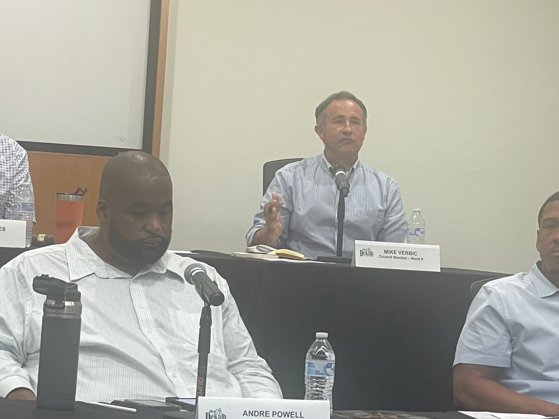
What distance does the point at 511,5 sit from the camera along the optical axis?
5.28 m

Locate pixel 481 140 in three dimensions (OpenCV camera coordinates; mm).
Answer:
(1158, -396, 5264)

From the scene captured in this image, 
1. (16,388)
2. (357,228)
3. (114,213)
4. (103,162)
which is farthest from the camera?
(103,162)

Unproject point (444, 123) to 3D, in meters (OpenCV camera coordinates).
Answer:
(0.94, -0.49, 5.23)

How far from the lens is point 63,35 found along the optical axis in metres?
4.88

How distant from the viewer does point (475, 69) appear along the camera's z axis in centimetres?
526

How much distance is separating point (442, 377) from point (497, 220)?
7.52 ft

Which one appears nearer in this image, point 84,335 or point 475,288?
point 84,335

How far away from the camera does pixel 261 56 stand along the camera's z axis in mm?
5078

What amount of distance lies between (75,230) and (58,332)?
126 cm

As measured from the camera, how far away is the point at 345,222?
13.3 ft

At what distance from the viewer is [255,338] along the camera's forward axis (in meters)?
3.04

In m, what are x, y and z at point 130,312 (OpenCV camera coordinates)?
(-0.34, 0.23, 2.12)

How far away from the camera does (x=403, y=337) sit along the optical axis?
10.4 ft

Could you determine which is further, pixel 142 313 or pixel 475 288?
pixel 475 288

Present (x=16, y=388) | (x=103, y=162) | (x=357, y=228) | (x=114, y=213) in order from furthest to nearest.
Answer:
(x=103, y=162), (x=357, y=228), (x=114, y=213), (x=16, y=388)

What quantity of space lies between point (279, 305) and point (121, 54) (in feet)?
7.60

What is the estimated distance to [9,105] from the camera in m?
4.84

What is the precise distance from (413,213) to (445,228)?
409 millimetres

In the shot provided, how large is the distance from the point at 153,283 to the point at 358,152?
276cm

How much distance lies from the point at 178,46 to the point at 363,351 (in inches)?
96.8

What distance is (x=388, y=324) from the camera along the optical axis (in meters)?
3.16

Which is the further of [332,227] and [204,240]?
[204,240]
